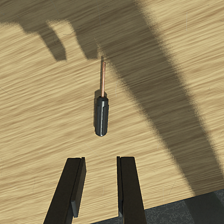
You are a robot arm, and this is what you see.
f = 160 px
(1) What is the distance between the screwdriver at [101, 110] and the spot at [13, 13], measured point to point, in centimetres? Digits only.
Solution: 14.0
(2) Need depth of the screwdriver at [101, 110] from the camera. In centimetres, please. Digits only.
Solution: 20.3
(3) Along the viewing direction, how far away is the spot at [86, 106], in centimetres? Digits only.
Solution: 21.7
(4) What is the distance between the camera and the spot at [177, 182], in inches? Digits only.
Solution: 11.0
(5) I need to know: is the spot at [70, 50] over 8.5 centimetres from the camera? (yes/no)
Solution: Yes.
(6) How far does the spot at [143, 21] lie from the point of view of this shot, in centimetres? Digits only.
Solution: 17.8
